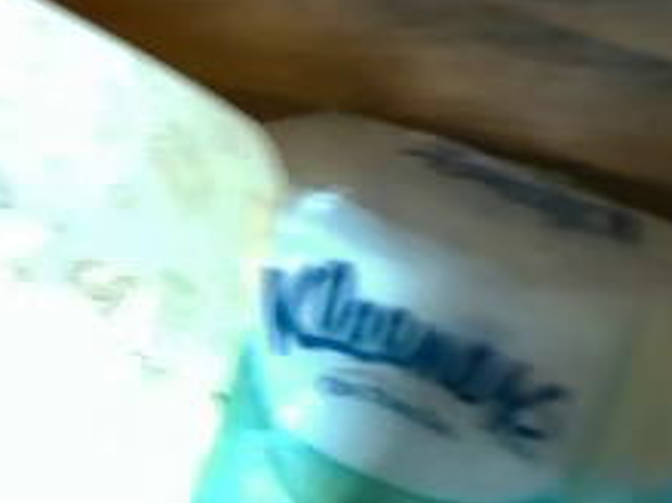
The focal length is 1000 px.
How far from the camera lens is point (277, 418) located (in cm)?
9.8

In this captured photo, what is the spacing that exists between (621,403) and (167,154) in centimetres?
4.7

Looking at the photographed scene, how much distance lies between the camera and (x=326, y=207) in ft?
0.299

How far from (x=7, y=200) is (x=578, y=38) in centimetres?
5.8

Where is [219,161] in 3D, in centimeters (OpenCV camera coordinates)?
(-1.0, -0.8, 9.5)

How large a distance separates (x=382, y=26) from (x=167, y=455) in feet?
0.170

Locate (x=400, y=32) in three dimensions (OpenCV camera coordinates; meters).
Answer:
(0.007, -0.023, 0.107)

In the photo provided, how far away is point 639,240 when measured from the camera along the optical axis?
3.50 inches

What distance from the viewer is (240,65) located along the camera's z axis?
0.393 ft

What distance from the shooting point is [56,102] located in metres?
0.100

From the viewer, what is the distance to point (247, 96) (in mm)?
121

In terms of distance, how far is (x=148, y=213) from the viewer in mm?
100

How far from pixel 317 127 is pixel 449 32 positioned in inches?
0.66

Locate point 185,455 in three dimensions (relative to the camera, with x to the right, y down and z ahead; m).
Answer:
(-0.016, 0.022, 0.111)

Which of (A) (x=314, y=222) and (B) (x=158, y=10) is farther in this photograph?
(B) (x=158, y=10)

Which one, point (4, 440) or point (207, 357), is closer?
point (207, 357)

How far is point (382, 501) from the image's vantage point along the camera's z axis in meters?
0.094

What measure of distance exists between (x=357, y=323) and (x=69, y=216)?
3.2cm

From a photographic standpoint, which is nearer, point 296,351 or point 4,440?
point 296,351

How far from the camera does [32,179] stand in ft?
0.340
